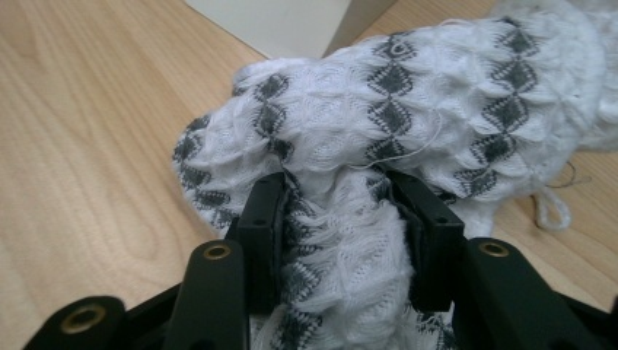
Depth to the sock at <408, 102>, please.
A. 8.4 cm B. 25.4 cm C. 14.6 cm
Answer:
A. 8.4 cm
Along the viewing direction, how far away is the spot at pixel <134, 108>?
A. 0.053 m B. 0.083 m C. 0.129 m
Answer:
C. 0.129 m
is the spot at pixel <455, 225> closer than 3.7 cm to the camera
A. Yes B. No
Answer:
B. No
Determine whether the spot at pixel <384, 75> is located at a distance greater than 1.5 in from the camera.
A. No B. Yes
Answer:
B. Yes
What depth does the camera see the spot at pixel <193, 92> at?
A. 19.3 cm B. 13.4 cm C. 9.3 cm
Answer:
B. 13.4 cm
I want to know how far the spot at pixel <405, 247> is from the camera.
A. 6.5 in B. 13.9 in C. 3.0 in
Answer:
C. 3.0 in
